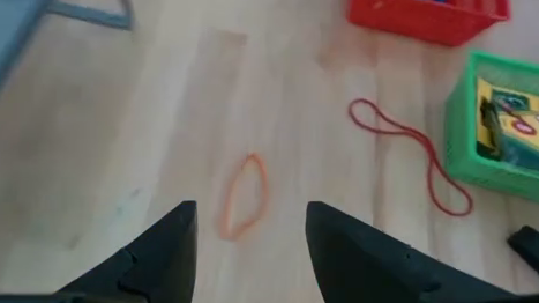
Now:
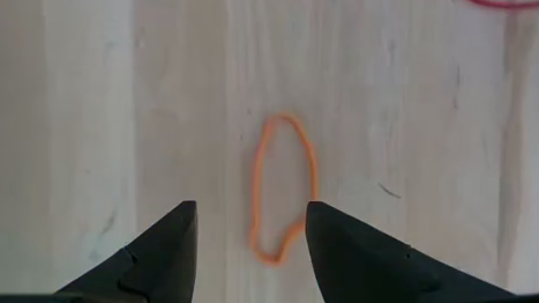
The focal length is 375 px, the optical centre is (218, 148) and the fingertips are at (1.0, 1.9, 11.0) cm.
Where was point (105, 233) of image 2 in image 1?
[133, 196]
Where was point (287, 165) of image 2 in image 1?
[251, 184]
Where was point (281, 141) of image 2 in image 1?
[248, 170]
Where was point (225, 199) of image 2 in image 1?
[210, 198]
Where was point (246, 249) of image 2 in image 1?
[216, 232]
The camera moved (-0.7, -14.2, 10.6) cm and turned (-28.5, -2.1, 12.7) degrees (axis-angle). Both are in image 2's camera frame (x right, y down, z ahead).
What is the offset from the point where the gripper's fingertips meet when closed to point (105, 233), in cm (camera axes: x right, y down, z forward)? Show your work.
Same point in image 1: (133, 196)
Lens distortion: small
Without the rotation = (133, 196) rotated by (28.5, 2.1, -12.7) degrees = (135, 22)
Shift in y = 22 − 233 = -211 px
Pixels from centre = 22 − 148 = -126 px
Depth = (focal length × move down − pixels from centre × move ahead) / shift = (375 × (-14.2) − (-126) × 10.6) / (-211) = (-5325 − (-1335.6)) / (-211) = -3989.4 / (-211) = 18.9 cm
Right of the camera = (x − centre x) × depth / focal length = (105 − 218) × 18.9 / 375 = -5.7 cm
Down from the camera = (y − centre y) × depth / focal length = (233 − 148) × 18.9 / 375 = 4.3 cm
Offset = (right, down, depth) − fingertips = (-5.7, 4.3, 18.9) − (1.0, 1.9, 11.0) = (-6.7, 2.4, 7.9) cm
Between the fingers? no
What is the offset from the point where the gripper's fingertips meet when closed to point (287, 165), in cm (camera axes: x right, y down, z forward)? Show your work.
Same point in image 1: (251, 184)
Lens distortion: small
Without the rotation = (251, 184) rotated by (28.5, 2.1, -12.7) degrees = (254, -21)
Shift in y = -21 − 165 = -186 px
Pixels from centre = -21 − 148 = -169 px
Depth = (focal length × move down − pixels from centre × move ahead) / shift = (375 × (-14.2) − (-169) × 10.6) / (-186) = (-5325 − (-1791.4)) / (-186) = -3533.6 / (-186) = 19.0 cm
Right of the camera = (x − centre x) × depth / focal length = (287 − 218) × 19.0 / 375 = 3.5 cm
Down from the camera = (y − centre y) × depth / focal length = (165 − 148) × 19.0 / 375 = 0.9 cm
Offset = (right, down, depth) − fingertips = (3.5, 0.9, 19.0) − (1.0, 1.9, 11.0) = (2.5, -1.0, 8.0) cm
Between the fingers? no
